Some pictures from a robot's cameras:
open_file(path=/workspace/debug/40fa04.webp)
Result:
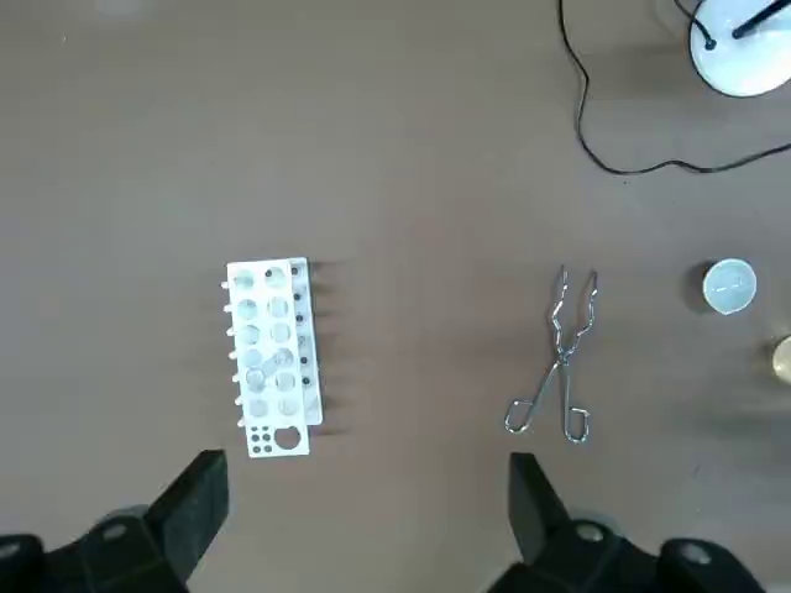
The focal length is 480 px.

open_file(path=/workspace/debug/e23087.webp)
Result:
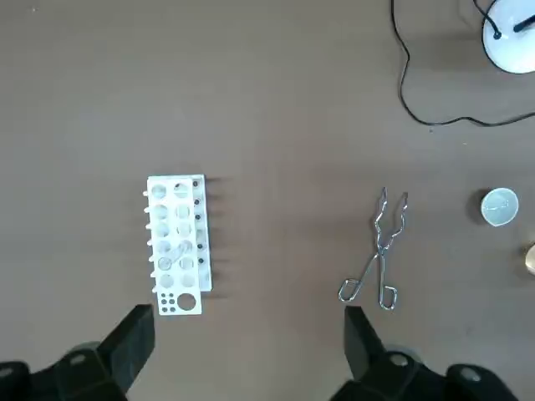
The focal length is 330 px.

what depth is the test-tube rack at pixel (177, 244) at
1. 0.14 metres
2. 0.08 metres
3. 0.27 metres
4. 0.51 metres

4

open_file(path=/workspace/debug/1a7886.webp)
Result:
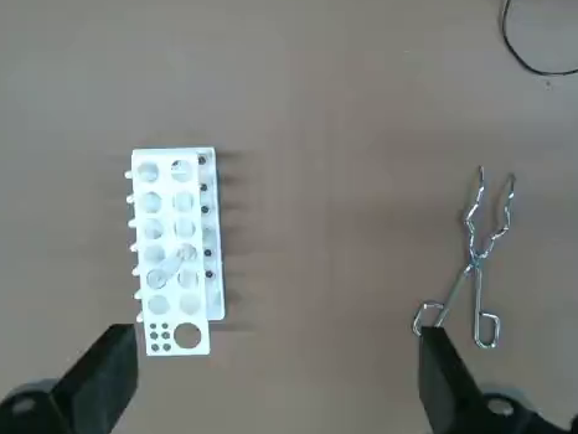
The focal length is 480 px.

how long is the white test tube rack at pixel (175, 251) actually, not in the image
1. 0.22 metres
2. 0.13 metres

1

